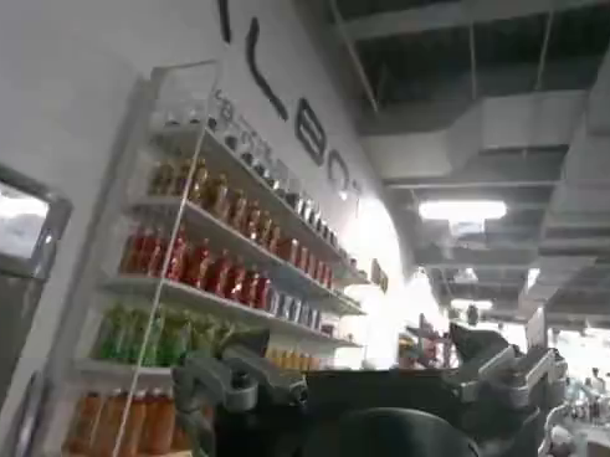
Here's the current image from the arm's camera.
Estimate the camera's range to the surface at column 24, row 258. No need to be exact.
Approximately 59 cm.
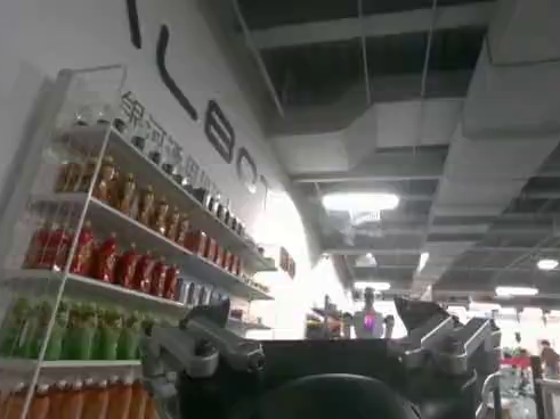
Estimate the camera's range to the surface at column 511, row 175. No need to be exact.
Approximately 476 cm.
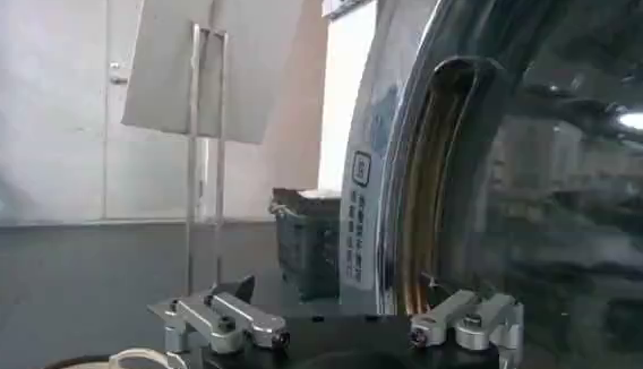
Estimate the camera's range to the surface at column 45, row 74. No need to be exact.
Approximately 245 cm.
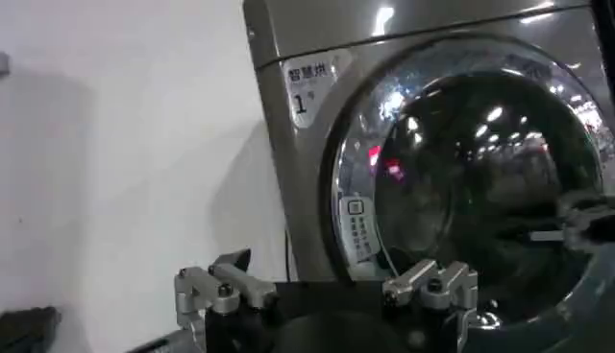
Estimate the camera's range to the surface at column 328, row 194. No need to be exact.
Approximately 53 cm.
